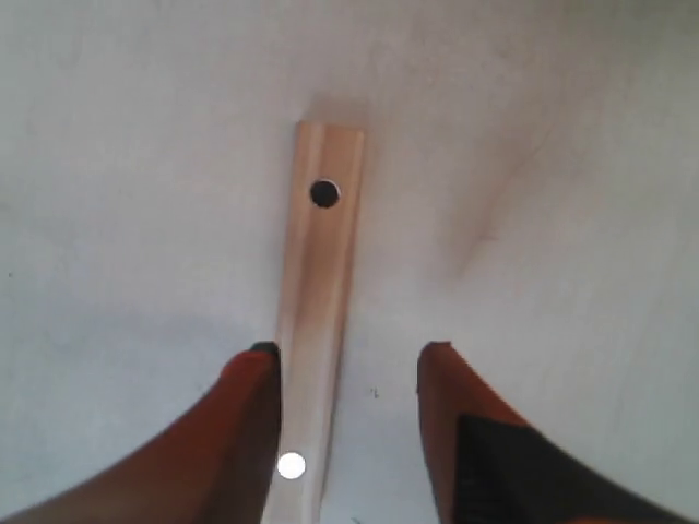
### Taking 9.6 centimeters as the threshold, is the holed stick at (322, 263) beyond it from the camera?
yes

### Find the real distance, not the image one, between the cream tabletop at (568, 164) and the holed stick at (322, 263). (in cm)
7.4 centimeters

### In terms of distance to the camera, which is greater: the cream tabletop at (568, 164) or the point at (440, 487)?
the cream tabletop at (568, 164)

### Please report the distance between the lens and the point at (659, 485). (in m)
0.167 meters

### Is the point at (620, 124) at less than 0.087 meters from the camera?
no

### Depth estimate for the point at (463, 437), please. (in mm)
85 millimeters

